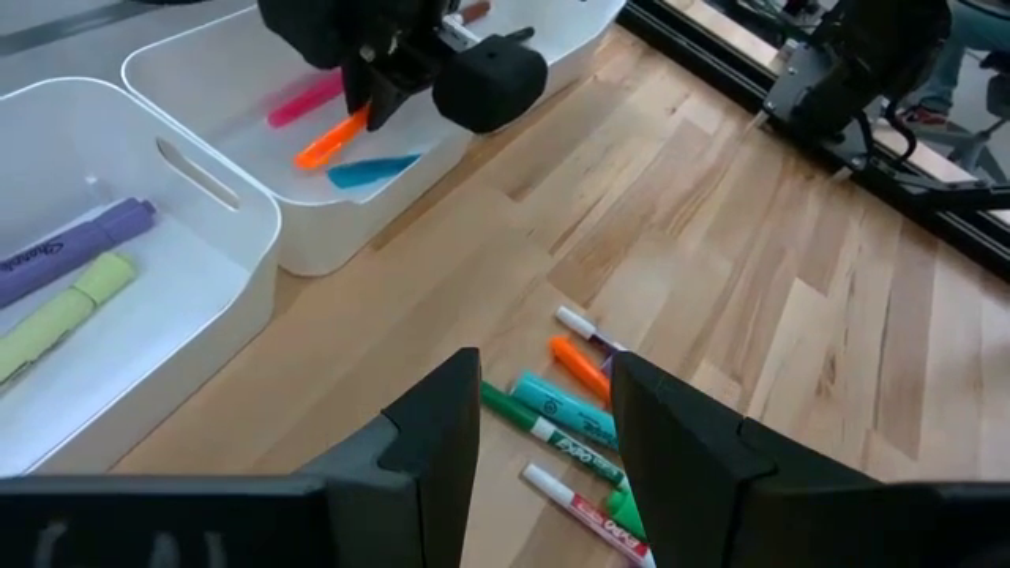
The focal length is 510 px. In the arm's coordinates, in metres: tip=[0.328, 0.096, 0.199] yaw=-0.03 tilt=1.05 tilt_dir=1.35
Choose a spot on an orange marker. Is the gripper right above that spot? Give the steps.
Orange marker: pixel (333, 141)
Going straight down, the gripper lands at: (412, 556)
Offset right in the image ≈ -0.089 m
Offset up in the image ≈ 0.246 m
Image right, in the arm's axes = (cos(yaw), sin(yaw)) = (cos(-0.03), sin(-0.03)) = (1.000, -0.030)
Image up, in the arm's axes = (-sin(yaw), cos(yaw)) = (0.030, 1.000)
Move = offset right × image right + offset up × image up = -0.089 × (1.000, -0.030) + 0.246 × (0.030, 1.000) = (-0.082, 0.249) m
New position = tip + move = (0.328, 0.096) + (-0.082, 0.249) = (0.246, 0.345) m
Length of the move = √((-0.082)² + 0.249²) = 0.262 m
Lined up (within 0.02 m)? 0.262 ≥ 0.02, so no
